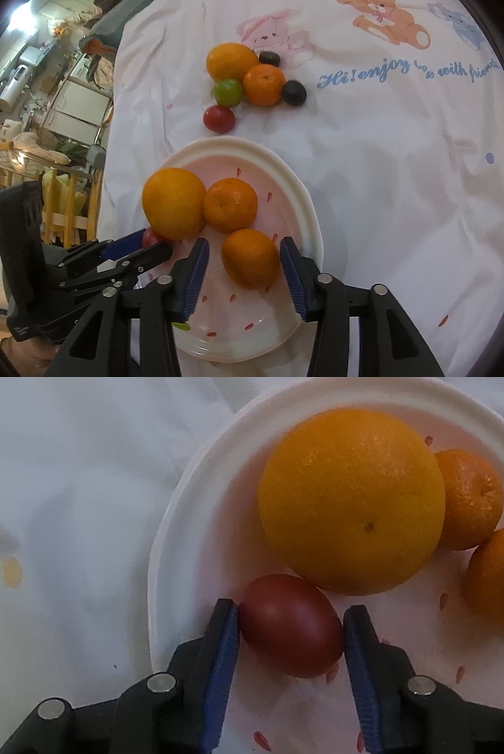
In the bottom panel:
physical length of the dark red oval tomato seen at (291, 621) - 3.9cm.
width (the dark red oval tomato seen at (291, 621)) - 2.8cm.
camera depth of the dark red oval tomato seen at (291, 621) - 10.6cm.
